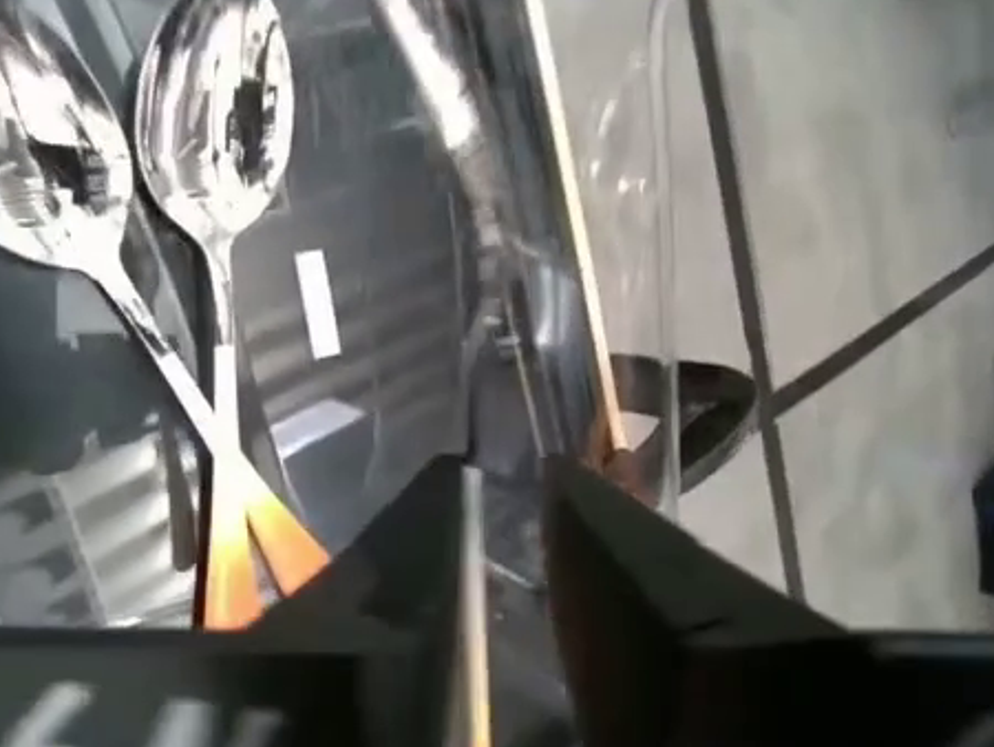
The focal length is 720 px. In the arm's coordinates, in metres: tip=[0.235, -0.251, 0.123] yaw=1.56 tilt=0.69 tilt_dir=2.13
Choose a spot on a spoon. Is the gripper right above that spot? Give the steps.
Spoon: pixel (5, 104)
Where the gripper would land: (237, 422)
Error right in the image ≈ -0.059 m
Error up in the image ≈ 0.076 m
Image right, in the arm's axes = (cos(yaw), sin(yaw)) = (cos(1.56), sin(1.56)) = (0.011, 1.000)
Image up, in the arm's axes = (-sin(yaw), cos(yaw)) = (-1.000, 0.011)
Move = error right * image right + error up * image up = -0.059 * (0.011, 1.000) + 0.076 * (-1.000, 0.011) = (-0.077, -0.058) m
Target = tip + move = (0.235, -0.251) + (-0.077, -0.058) = (0.158, -0.309) m
Distance to move = sqrt((-0.077)^2 + (-0.058)^2) = 0.096 m
Lined up (within 0.02 m)? 0.096 >= 0.02, so no
